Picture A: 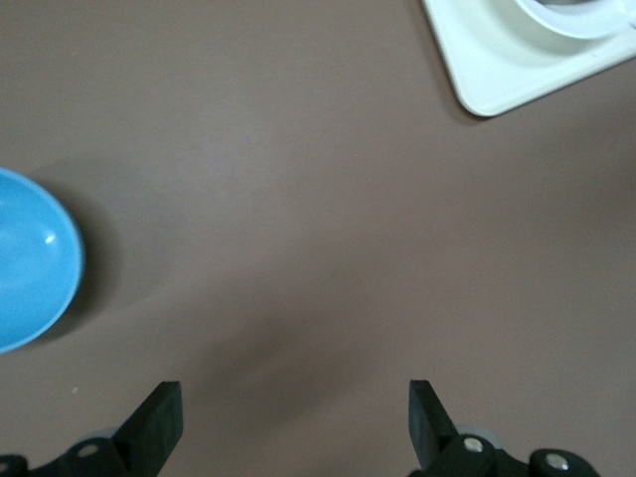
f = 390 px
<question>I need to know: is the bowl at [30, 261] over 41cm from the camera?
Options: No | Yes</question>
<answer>No</answer>
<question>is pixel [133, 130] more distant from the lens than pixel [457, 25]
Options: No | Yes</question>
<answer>No</answer>
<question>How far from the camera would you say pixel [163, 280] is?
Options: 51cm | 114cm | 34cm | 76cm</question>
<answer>34cm</answer>
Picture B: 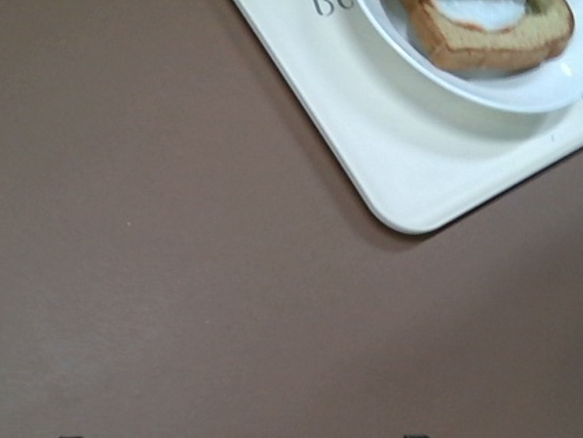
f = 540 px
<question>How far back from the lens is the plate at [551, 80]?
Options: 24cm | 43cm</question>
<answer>43cm</answer>
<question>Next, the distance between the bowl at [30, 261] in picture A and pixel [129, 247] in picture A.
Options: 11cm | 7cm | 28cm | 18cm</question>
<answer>7cm</answer>
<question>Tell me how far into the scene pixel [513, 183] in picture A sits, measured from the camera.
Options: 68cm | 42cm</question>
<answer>42cm</answer>
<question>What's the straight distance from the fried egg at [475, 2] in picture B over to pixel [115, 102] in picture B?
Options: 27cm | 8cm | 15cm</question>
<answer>27cm</answer>
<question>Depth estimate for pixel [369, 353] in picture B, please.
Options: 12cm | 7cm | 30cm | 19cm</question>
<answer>30cm</answer>
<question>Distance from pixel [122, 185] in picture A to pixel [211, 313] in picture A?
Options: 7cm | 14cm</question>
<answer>14cm</answer>
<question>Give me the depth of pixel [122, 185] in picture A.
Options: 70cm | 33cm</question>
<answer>33cm</answer>
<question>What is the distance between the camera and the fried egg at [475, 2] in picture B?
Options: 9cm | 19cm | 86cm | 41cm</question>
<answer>41cm</answer>
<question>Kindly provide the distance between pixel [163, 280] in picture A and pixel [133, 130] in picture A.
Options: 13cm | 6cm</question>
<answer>13cm</answer>
